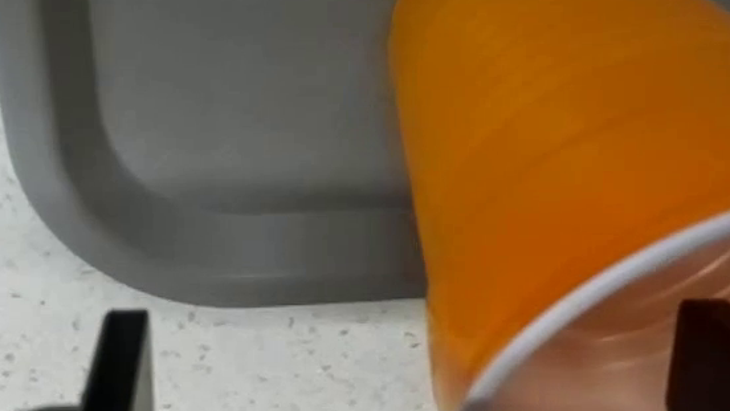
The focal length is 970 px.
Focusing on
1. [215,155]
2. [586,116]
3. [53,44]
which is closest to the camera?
[586,116]

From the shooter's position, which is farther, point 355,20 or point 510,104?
point 355,20

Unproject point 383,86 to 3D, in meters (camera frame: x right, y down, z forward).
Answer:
(0.004, -0.029, 0.238)

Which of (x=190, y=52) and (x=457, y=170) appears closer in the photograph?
(x=457, y=170)

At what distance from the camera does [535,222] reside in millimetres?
136

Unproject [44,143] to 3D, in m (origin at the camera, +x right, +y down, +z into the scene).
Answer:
(-0.073, -0.014, 0.212)

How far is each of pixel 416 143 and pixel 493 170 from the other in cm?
4.0

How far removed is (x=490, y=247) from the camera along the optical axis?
0.462ft

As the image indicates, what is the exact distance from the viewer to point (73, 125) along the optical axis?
22.0cm

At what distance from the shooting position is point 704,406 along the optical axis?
15.5 cm

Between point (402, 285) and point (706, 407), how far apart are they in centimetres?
12.0

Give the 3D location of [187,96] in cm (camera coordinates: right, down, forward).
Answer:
(-4.2, -2.6, 22.8)

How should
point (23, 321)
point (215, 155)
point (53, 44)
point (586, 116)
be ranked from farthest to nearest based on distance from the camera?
1. point (23, 321)
2. point (215, 155)
3. point (53, 44)
4. point (586, 116)

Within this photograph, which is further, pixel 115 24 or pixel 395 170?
pixel 395 170

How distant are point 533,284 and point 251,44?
4.57 inches

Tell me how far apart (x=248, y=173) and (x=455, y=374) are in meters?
0.120

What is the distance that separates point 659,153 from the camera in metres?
0.132

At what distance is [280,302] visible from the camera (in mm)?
259

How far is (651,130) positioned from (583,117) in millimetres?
12

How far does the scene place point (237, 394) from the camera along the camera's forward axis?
30.3 cm

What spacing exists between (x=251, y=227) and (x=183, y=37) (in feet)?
0.191

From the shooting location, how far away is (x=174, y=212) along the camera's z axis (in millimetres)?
247

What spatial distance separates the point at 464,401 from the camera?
133 millimetres
